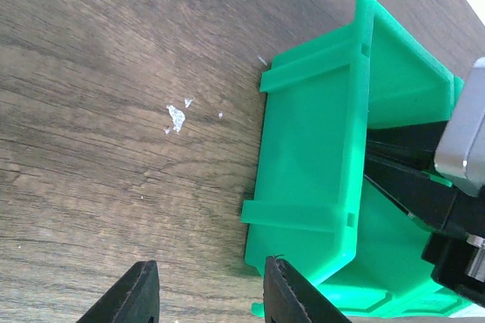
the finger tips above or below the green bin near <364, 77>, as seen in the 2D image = below
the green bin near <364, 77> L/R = right
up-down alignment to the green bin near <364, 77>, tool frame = up by 1.4 inches
